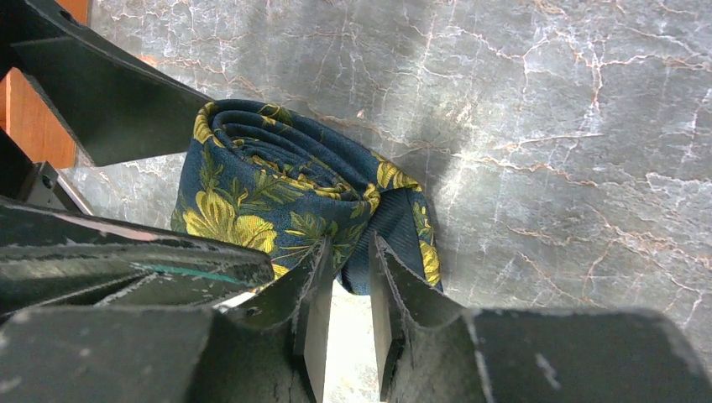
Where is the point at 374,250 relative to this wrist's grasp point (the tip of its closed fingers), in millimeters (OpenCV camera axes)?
(9, 0, -22)

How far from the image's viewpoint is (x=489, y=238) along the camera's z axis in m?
0.155

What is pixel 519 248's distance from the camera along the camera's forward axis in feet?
0.490

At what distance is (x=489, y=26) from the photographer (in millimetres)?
143

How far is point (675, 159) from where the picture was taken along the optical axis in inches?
4.71

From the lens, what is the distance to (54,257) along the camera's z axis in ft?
0.268

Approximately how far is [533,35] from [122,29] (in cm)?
29.4

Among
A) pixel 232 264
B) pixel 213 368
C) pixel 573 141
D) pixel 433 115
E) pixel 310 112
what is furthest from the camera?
pixel 310 112

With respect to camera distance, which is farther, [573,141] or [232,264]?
[573,141]

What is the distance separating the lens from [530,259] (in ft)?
0.485

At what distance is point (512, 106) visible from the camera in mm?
143

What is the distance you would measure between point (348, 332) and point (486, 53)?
0.155 meters

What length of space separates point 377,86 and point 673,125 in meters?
0.113

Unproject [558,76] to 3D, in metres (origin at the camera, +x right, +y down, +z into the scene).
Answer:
(0.076, -0.047, 0.134)

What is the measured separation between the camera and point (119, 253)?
9.2 cm

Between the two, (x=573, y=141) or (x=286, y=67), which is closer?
(x=573, y=141)

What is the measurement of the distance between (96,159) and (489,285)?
0.632 feet

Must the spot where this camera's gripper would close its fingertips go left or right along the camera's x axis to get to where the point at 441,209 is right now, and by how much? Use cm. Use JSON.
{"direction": "right", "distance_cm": 4.1}

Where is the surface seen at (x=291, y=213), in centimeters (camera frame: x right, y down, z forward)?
(-2.4, 0.4, 13.7)

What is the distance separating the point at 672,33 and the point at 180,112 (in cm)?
19.1

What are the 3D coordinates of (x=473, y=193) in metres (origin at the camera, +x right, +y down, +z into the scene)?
(0.051, -0.004, 0.156)

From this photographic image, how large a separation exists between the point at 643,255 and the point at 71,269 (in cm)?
17.7

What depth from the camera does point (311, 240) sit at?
0.143 metres

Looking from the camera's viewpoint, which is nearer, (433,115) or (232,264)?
(232,264)

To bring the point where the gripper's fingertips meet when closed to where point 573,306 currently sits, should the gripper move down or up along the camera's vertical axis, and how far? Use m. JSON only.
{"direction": "down", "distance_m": 0.024}

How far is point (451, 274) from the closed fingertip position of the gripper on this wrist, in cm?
5.2

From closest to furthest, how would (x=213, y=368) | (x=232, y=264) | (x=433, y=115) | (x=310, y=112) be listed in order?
(x=213, y=368) → (x=232, y=264) → (x=433, y=115) → (x=310, y=112)
